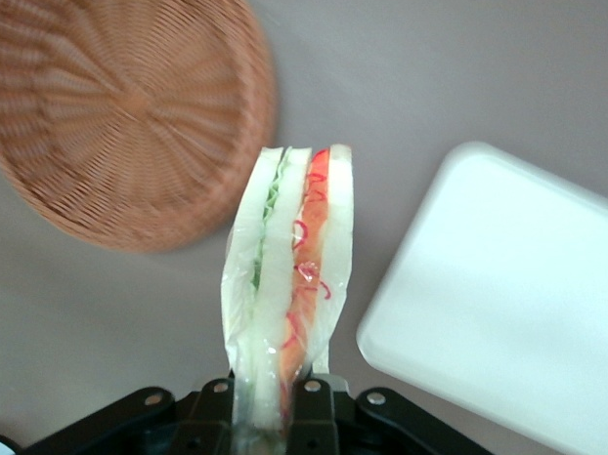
distance from camera to the spot at x=429, y=294:
42.2 centimetres.
nearer item, the spot at x=300, y=240 vs the spot at x=171, y=58:
The spot at x=300, y=240.
distance between the spot at x=542, y=160 and the spot at x=171, y=58:
39.1 centimetres.
